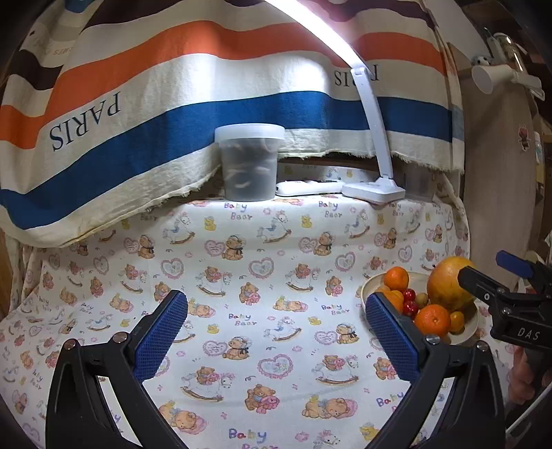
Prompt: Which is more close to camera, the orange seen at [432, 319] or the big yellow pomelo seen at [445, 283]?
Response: The orange, by the look of it.

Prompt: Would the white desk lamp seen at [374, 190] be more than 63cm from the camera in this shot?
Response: no

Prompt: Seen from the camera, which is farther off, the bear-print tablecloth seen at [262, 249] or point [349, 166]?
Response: Point [349, 166], it's more distant.

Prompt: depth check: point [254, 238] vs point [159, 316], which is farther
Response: That would be point [254, 238].

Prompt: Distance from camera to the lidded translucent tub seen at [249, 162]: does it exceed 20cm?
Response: yes

